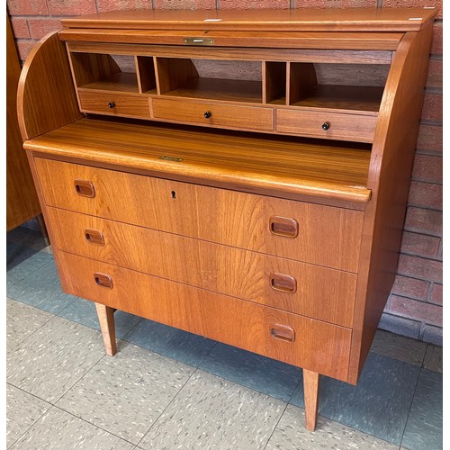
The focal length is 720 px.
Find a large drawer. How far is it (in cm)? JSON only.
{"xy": [208, 212], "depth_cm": 172.8}
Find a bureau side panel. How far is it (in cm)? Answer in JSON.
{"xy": [390, 188], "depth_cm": 165.1}
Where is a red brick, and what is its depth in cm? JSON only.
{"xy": [417, 310], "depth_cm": 217.8}
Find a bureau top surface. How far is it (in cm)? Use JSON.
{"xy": [258, 21], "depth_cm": 166.2}
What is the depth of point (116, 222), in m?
1.89
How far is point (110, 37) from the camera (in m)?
1.81
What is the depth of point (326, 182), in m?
1.54
